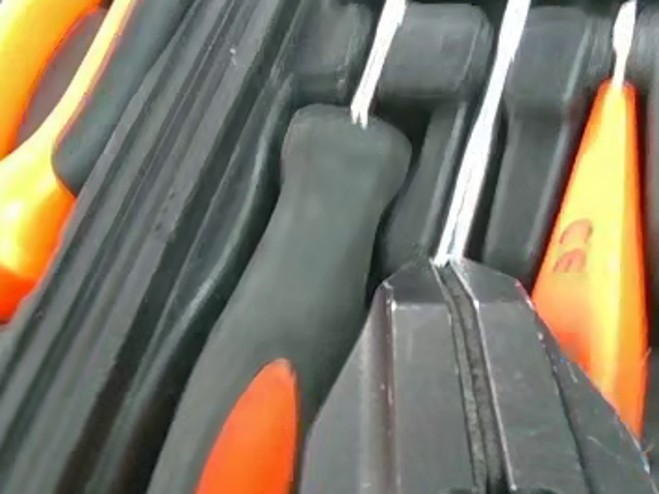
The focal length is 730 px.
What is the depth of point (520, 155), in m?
0.12
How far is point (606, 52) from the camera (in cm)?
12.5
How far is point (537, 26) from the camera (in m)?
0.13
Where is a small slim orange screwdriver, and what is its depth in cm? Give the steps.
Pixel: (598, 234)
Opposite edges: (546, 247), (643, 244)
Size in the image = √((643 - 546)² + (247 - 244)²) = 97 px
Physical size ≈ 1.3 cm
Distance from the camera = focal length × physical size / size in the image = 730 × 1.3 / 97 = 9.8 cm
